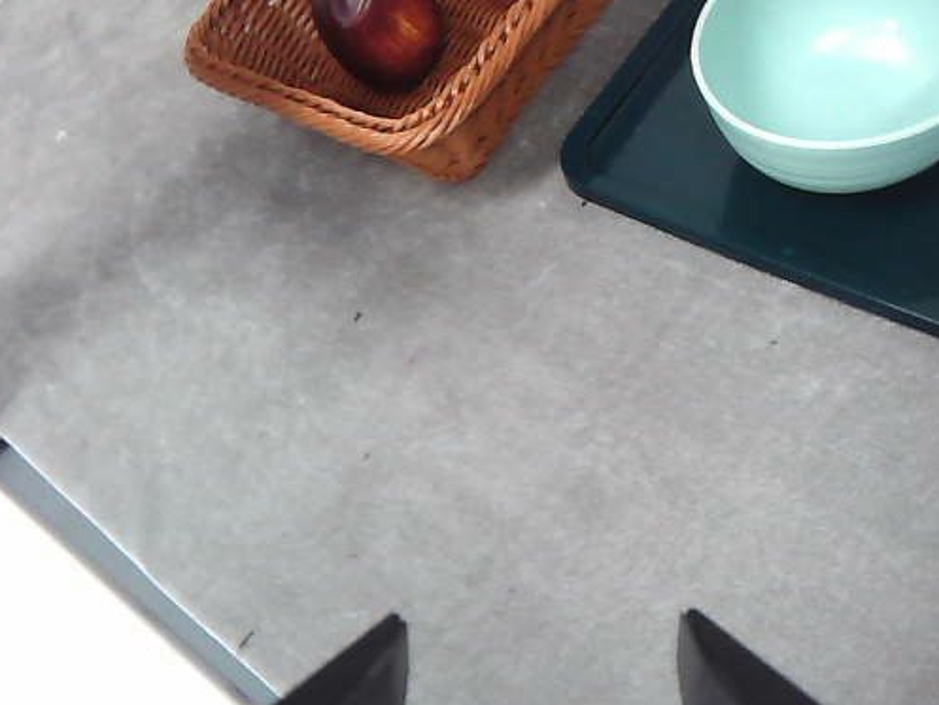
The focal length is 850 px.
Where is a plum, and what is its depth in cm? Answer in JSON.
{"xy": [376, 27], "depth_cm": 42.2}
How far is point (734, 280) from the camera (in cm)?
36.1
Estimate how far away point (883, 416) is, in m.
0.316
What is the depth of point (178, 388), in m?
0.430
